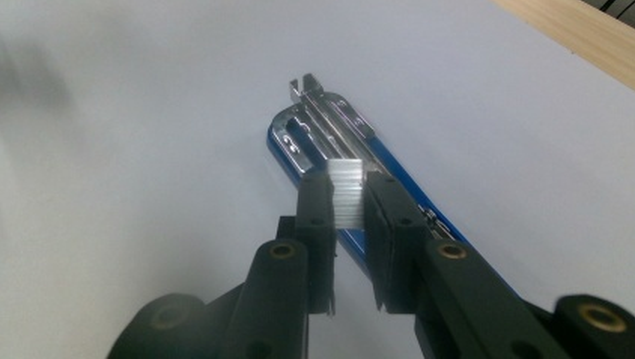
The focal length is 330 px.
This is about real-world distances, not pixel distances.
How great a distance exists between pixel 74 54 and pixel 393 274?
310 mm

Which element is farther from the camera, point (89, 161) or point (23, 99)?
point (23, 99)

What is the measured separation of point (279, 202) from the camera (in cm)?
19.2

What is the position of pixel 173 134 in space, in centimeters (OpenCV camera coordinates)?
(-9.7, -3.0, 21.9)

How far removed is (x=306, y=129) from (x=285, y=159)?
0.022 m

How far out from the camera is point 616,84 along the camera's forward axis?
22.7 cm

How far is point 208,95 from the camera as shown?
9.26 inches

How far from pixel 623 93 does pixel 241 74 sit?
10.58 inches

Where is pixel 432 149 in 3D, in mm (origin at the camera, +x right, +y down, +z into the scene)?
(73, -19, 207)

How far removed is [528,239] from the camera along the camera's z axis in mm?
176

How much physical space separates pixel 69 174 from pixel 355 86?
198mm

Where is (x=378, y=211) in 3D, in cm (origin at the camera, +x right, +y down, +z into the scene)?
(1.6, 0.8, 8.4)

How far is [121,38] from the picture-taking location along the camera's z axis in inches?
10.66

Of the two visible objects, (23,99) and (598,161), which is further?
(23,99)

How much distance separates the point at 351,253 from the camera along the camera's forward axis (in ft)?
0.564

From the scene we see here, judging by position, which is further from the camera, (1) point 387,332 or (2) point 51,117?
(2) point 51,117

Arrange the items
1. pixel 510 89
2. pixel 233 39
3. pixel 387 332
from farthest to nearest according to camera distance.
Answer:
pixel 233 39 → pixel 510 89 → pixel 387 332

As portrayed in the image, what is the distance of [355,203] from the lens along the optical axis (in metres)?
0.101

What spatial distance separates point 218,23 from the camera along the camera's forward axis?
0.905 ft

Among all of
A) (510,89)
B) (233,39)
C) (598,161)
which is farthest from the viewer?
(233,39)

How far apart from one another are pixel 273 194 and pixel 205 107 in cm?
8.7

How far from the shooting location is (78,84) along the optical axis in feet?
0.807

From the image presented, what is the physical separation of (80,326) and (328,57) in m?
0.228
